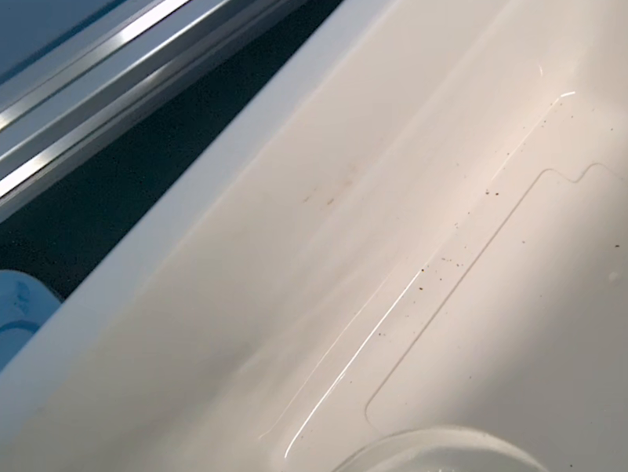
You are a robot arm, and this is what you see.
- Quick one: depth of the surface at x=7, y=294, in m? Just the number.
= 0.331
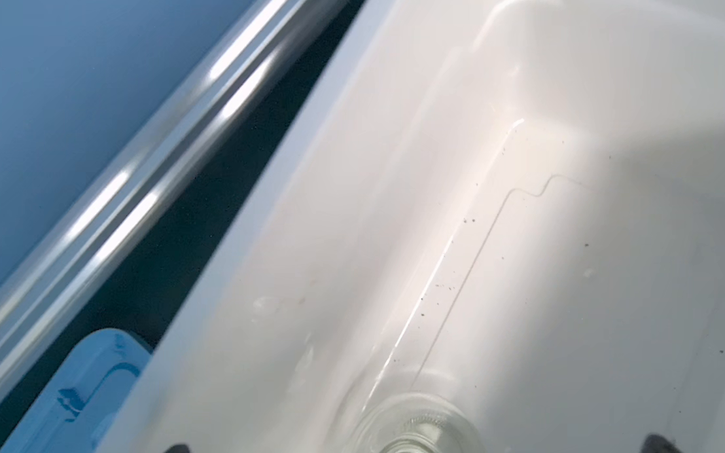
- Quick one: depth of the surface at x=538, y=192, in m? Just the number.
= 0.278
